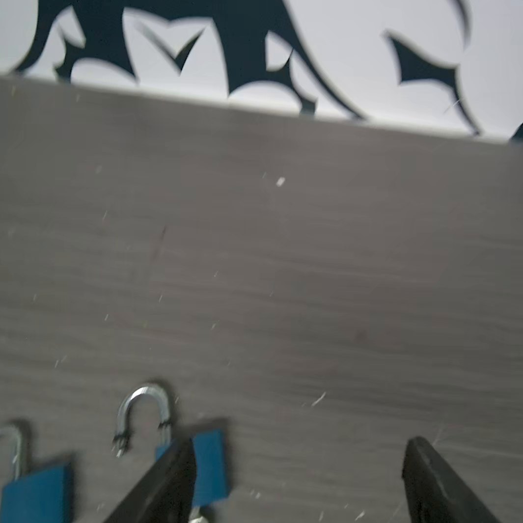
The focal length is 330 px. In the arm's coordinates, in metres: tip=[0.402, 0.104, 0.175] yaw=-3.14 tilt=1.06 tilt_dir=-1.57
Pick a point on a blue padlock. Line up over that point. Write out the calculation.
Blue padlock: at (35, 495)
Going straight down, the gripper lands at: (295, 481)
Error right in the picture ≈ -0.161 m
Error up in the picture ≈ -0.007 m
Picture right, in the arm's axes = (cos(yaw), sin(yaw)) = (cos(-3.14), sin(-3.14)) = (-1.000, -0.002)
Picture up, in the arm's axes = (-sin(yaw), cos(yaw)) = (0.002, -1.000)
Move = error right × picture right + error up × picture up = -0.161 × (-1.000, -0.002) + (-0.007) × (0.002, -1.000) = (0.161, 0.007) m
Target = tip + move = (0.402, 0.104) + (0.161, 0.007) = (0.563, 0.111) m
Distance to move = √(0.161² + 0.007²) = 0.161 m
Lined up before moving (within 0.02 m)? 0.161 ≥ 0.02, so no
